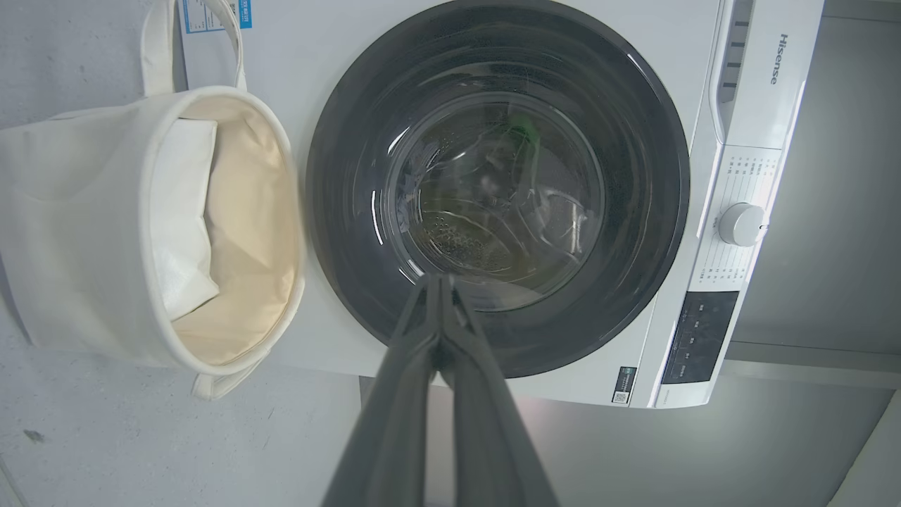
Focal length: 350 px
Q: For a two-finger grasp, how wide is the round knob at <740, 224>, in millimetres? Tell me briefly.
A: The round knob at <740, 224> is roughly 53 mm across.
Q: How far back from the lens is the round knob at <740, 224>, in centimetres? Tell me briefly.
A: The range from the camera to the round knob at <740, 224> is 43.6 cm.
